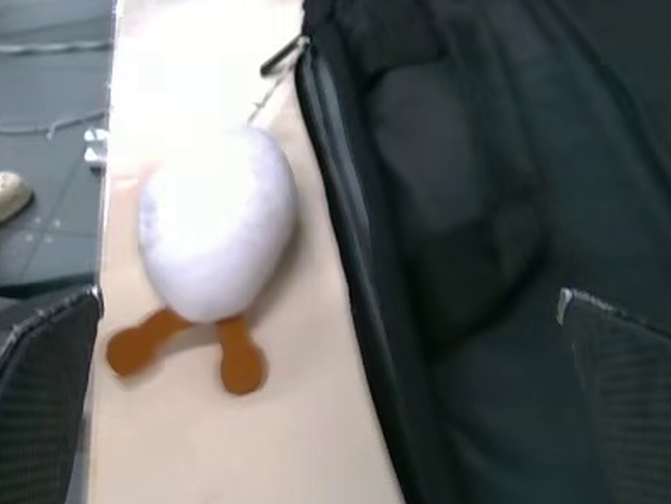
Q1. Work out how far the spot at pixel (438, 268) is from the camera's viewpoint. Use centimetres. Just the number.
A1. 24.3

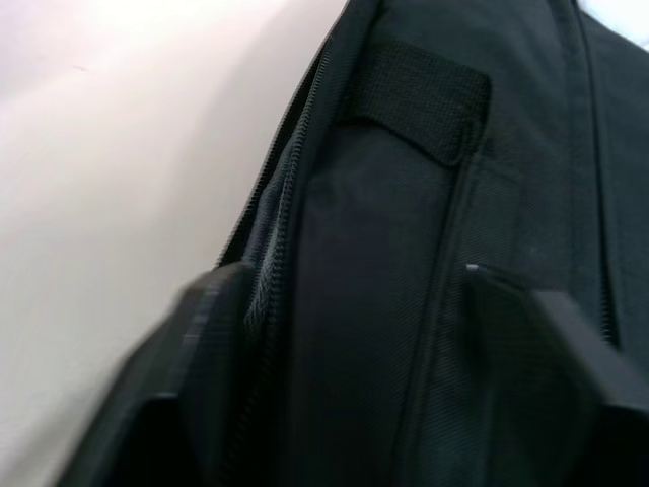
Q2. Work out how far the spot at pixel (421, 371) is from the camera's viewpoint. Use centimetres. Just the number.
A2. 8.9

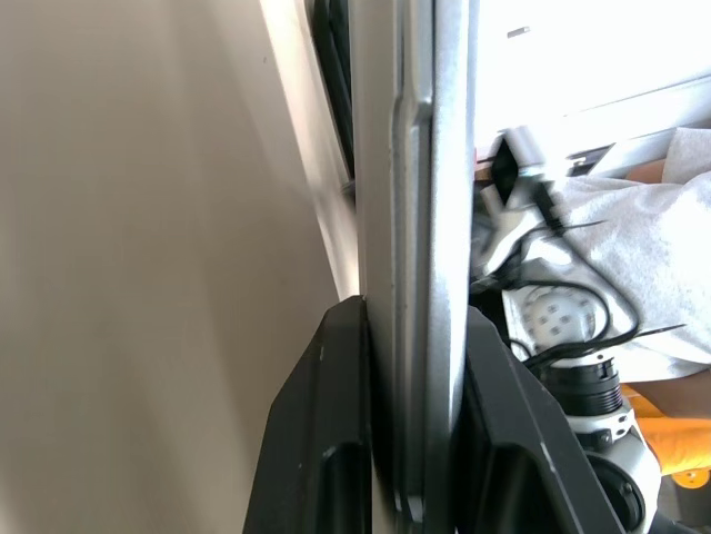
Q3. Work out how far the spot at pixel (243, 129) is from the camera's viewpoint. Use centimetres. Just the number.
A3. 18.9

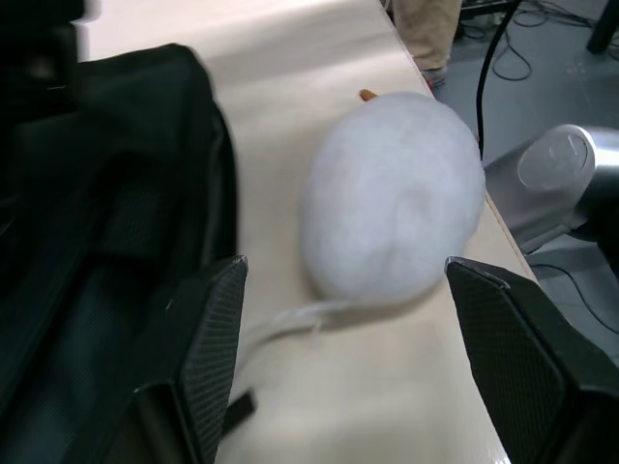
Q4. Work out how far the spot at pixel (486, 331) is from the camera's viewpoint. Use centimetres. Just the number.
A4. 8.1

